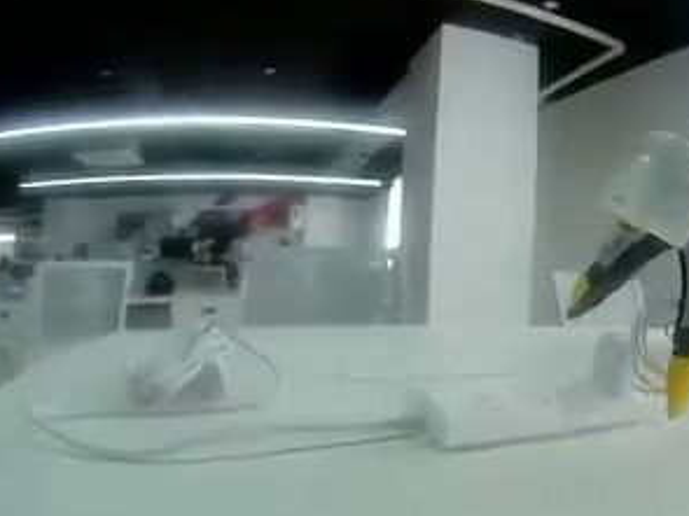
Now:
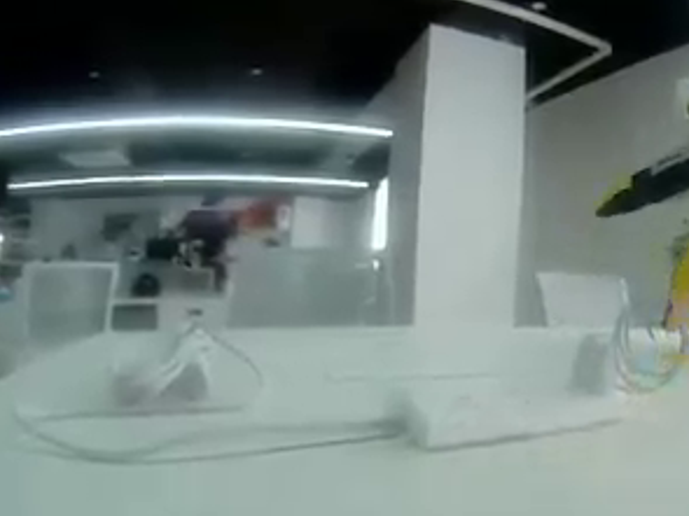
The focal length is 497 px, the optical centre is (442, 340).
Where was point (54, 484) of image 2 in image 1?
[70, 484]
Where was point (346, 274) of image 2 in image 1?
[360, 273]
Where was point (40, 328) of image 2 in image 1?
[53, 326]
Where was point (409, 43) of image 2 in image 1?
[422, 42]
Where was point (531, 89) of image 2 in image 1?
[544, 88]
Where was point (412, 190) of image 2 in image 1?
[426, 189]
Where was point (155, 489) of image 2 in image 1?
[171, 488]
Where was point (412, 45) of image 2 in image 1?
[424, 44]
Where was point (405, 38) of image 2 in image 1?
[417, 37]
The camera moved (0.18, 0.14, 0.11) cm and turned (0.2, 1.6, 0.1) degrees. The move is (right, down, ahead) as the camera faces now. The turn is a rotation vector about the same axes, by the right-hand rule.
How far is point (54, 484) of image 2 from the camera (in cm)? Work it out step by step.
In image 1: (70, 484)
Lens distortion: too large to triangulate
Depth by eye ≈ 22.7 cm
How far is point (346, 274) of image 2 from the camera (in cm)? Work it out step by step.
In image 1: (360, 273)
Lens distortion: small
Without the rotation = (360, 273) rotated by (-0.2, -1.6, -0.1) degrees = (346, 275)
Disparity in y = 275 - 274 = 1 px, too small to triangulate
Depth by eye ≈ 135.9 cm
